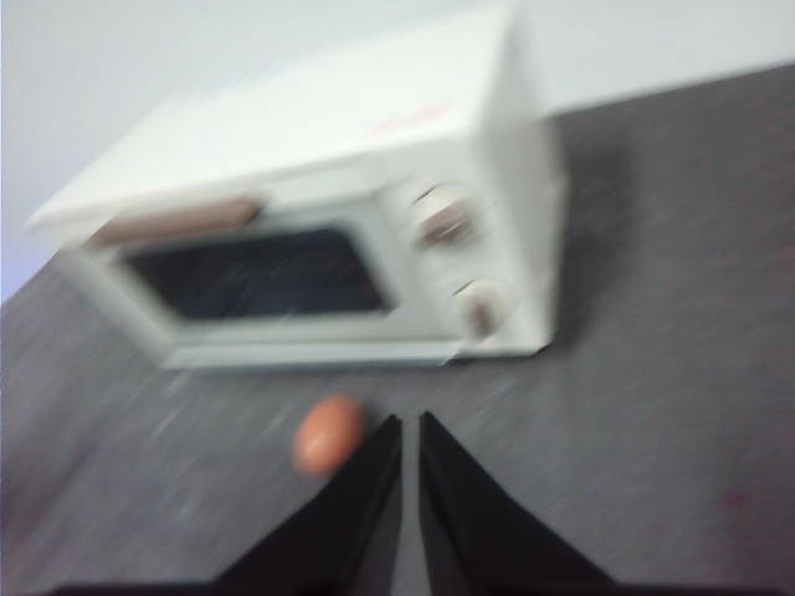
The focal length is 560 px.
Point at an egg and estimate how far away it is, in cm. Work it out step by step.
Location: (331, 435)
Endpoints: (298, 470), (357, 402)
Size in pixels = √((357 − 298)² + (470 − 402)²) = 90 px
True size ≈ 6.8 cm
Distance = focal length × true size / size in pixels = 560 × 6.8 / 90 = 42.3 cm
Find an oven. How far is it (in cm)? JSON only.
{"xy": [374, 137], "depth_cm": 31.3}
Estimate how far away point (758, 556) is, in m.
0.28
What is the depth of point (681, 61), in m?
0.64
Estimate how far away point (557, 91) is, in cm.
69.8
